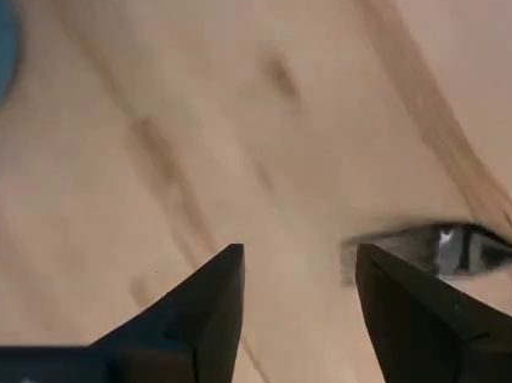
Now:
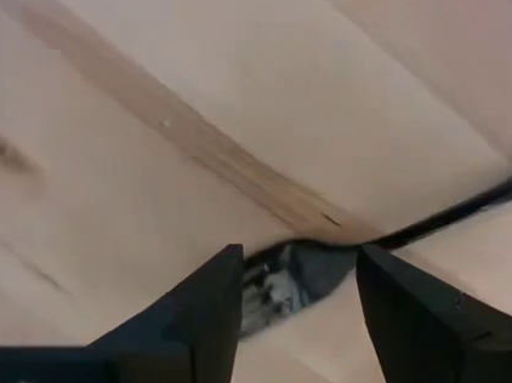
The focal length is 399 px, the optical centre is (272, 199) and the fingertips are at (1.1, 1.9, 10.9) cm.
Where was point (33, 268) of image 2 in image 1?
[261, 172]
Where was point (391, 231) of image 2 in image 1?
out of view
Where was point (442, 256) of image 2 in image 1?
out of view
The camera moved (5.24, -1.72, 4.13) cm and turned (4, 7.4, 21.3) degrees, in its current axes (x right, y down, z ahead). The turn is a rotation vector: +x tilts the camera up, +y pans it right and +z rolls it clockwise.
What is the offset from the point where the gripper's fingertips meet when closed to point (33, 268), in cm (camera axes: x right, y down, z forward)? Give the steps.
In image 1: (261, 172)
Lens distortion: small
Corrected for the turn = (261, 172) rotated by (-4, -7.4, -21.3) degrees = (206, 215)
Disparity in x = 206 - 33 = 173 px
Pixels from centre = 206 - 272 = -66 px
Depth = (focal length * move right - pixels from centre * move ahead) / disparity = (399 * 5.24 - (-66) * 4.13) / 173 = (2090.76 - (-272.58)) / 173 = 2363.34 / 173 = 13.7 cm
Right of the camera ≈ -8.4 cm
Down from the camera ≈ 2.4 cm
From the fingertips = (right, down, depth) - fingertips = (-8.4, 2.4, 13.7) - (1.1, 1.9, 10.9) = (-9.5, 0.5, 2.8) cm
If I closed now, would that point be between the fingertips? no
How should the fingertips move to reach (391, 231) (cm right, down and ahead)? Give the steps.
In image 1: out of view, so can't triangulate
Estimated depth ≈ 12.1 cm
Right of the camera = (x - centre x) * depth / focal length = (391 - 272) * 12.1 / 399 = 3.6 cm
Down from the camera = (y - centre y) * depth / focal length = (231 - 199) * 12.1 / 399 = 1.0 cm
From the fingertips = (right, down, depth) - fingertips = (3.6, 1.0, 12.1) - (1.1, 1.9, 10.9) = (2.5, -0.9, 1.2) cm
If I closed now, would that point be between the fingertips? maybe
